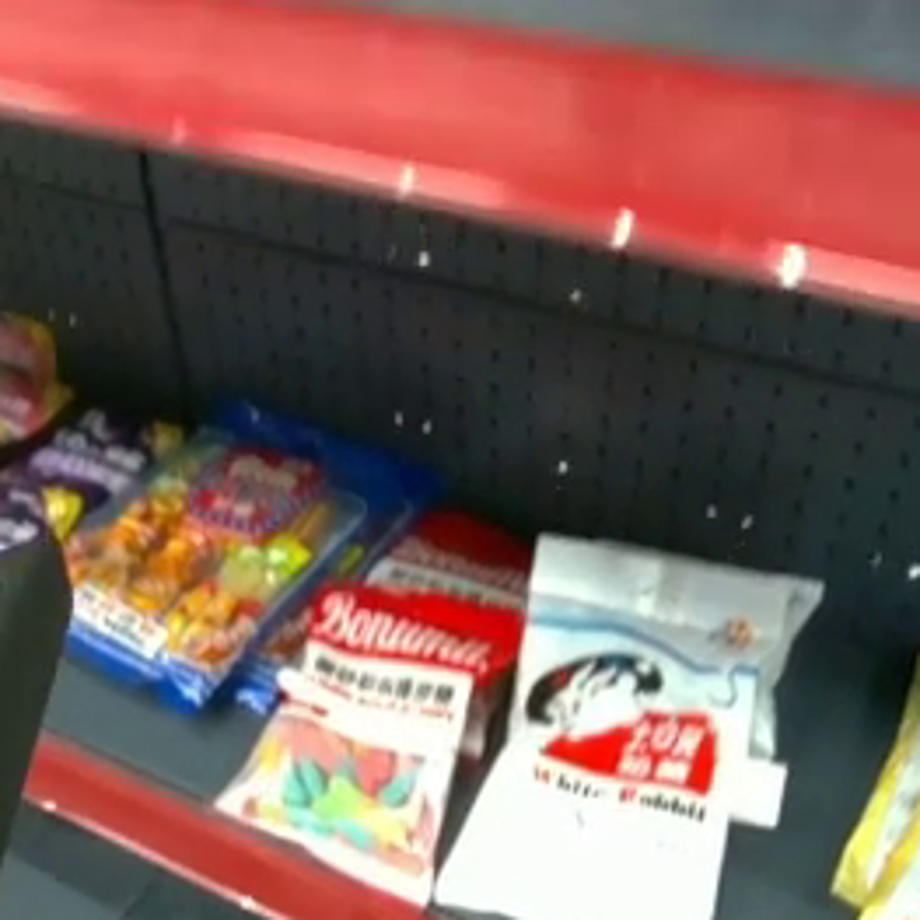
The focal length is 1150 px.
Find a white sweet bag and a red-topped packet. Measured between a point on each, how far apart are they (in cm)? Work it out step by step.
White sweet bag: at (648, 743), depth ≈ 59.1 cm
Red-topped packet: at (390, 701), depth ≈ 62.5 cm
Gap in the image plane ≈ 13.5 cm
Depth gap = 62.5 − 59.1 = 3.4 cm
Distance = √(gap in the image plane² + depth gap²) = √(13.5² + 3.4²) = 13.9 cm
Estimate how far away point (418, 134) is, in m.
0.283
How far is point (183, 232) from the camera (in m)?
0.761
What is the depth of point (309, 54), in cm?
28.9
